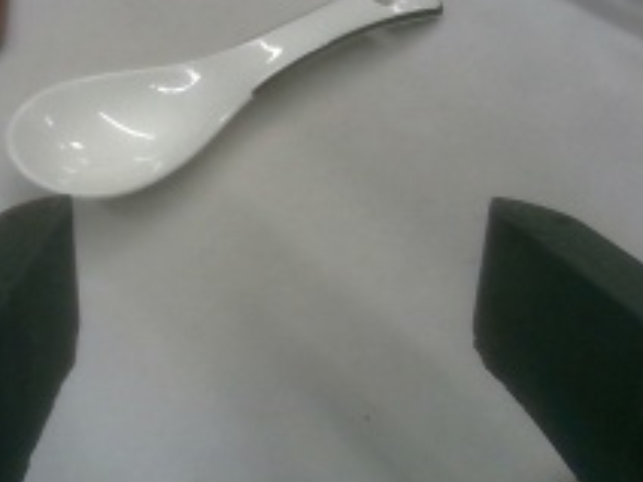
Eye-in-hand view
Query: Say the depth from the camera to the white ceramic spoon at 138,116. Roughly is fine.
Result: 18 cm
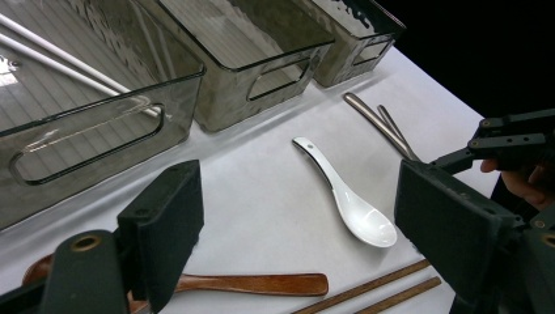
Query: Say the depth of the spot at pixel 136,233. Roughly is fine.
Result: 6 cm
